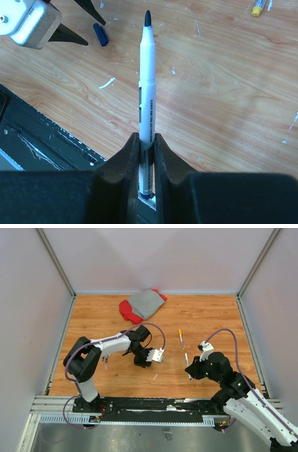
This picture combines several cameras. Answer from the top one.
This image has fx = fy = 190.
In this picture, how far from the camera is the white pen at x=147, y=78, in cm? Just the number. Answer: 10.6
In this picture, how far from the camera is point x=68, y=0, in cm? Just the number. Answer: 35.7
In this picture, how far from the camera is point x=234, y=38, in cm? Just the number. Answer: 24.7
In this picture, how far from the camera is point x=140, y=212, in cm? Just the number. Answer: 28.7
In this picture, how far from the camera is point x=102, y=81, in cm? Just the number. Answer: 32.1
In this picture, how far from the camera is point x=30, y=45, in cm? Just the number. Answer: 16.5
